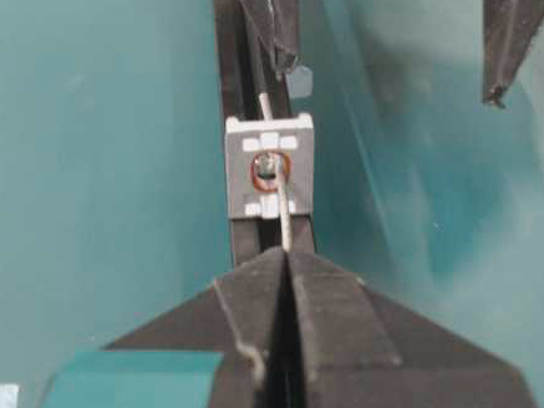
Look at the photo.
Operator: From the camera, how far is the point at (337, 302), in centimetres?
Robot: 11.0 centimetres
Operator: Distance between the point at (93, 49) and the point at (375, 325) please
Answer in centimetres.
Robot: 23.4 centimetres
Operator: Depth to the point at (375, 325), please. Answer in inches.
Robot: 3.9 inches
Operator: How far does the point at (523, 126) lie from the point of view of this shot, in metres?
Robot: 0.283 metres
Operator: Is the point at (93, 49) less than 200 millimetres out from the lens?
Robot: no
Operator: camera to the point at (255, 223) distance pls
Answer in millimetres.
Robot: 192 millimetres
